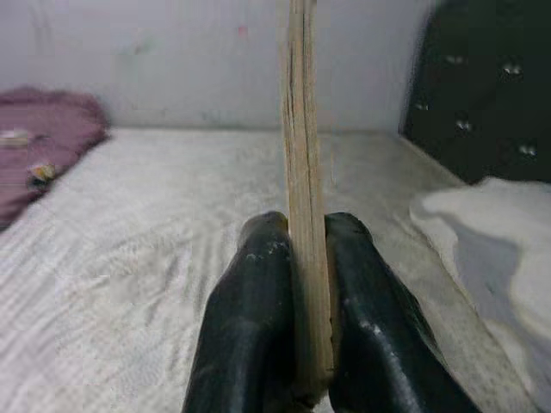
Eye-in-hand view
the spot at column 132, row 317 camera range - 0.566 meters.
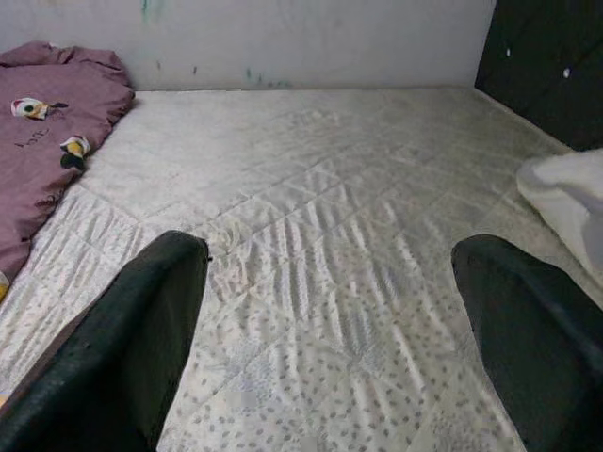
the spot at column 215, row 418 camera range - 0.426 meters.
